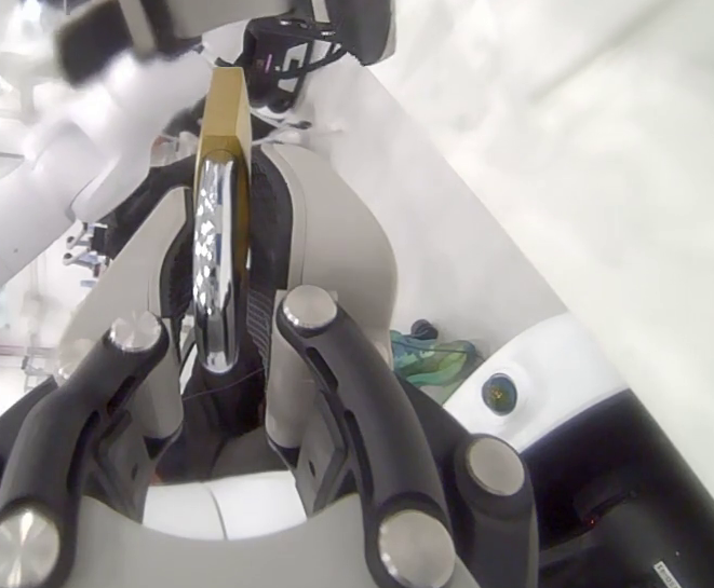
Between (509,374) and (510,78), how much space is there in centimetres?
44.0

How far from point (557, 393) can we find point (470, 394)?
5.16 inches

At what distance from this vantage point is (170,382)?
84 millimetres

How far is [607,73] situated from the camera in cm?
27.6

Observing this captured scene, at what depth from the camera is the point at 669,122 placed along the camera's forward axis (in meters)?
0.251

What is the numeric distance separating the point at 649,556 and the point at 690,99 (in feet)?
1.883

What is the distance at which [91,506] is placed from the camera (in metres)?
0.065

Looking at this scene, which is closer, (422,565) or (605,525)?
(422,565)

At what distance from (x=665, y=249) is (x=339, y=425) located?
0.733 ft

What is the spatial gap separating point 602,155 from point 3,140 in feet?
19.862

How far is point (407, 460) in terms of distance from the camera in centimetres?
7.5

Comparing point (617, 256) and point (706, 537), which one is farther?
point (706, 537)

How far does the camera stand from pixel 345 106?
2.132 metres

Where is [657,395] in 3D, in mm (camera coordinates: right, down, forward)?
(128, 42, 263)

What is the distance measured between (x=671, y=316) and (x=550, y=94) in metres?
0.136

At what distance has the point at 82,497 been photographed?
0.066 metres

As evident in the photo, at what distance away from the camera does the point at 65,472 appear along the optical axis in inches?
2.59

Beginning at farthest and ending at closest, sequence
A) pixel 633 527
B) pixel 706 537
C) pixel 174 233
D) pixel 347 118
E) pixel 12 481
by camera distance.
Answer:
pixel 347 118, pixel 633 527, pixel 706 537, pixel 174 233, pixel 12 481

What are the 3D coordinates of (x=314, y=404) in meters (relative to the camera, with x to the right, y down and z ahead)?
(-0.007, 0.018, 0.092)

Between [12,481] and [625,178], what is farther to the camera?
[625,178]

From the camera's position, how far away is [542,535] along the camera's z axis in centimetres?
74.9

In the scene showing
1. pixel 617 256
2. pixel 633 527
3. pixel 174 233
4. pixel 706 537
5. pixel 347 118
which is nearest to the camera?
pixel 174 233

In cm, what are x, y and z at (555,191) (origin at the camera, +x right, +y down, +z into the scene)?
(10.9, -5.8, 31.1)
